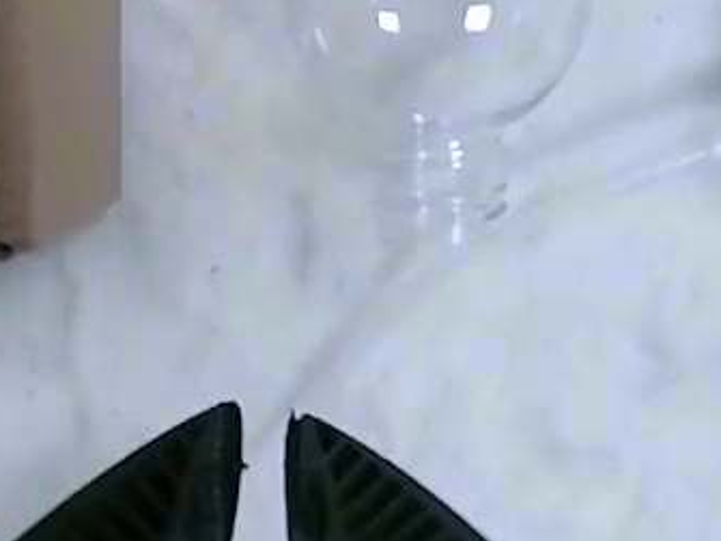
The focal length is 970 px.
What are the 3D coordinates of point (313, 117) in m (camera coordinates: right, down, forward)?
(-0.008, -0.025, 0.161)

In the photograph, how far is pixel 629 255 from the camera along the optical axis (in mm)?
163

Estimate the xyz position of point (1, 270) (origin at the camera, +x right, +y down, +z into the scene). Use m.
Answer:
(-0.061, 0.000, 0.163)

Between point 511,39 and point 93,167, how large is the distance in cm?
6.9

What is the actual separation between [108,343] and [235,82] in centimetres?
4.9

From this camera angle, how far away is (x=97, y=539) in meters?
0.107

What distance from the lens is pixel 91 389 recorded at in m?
0.167

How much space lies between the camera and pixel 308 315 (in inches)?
6.48

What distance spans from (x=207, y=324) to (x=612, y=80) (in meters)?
0.077

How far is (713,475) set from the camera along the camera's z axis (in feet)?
0.560

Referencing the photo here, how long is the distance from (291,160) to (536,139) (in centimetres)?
4.0

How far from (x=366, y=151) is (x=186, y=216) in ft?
0.104

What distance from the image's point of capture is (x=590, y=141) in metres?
0.161

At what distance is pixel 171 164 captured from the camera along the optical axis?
16.0 cm

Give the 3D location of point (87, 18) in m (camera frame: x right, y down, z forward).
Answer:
(-0.038, -0.034, 0.135)

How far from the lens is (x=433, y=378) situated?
0.167m

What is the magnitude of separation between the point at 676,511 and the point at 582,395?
28 mm

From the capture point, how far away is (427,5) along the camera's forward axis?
15.8 cm
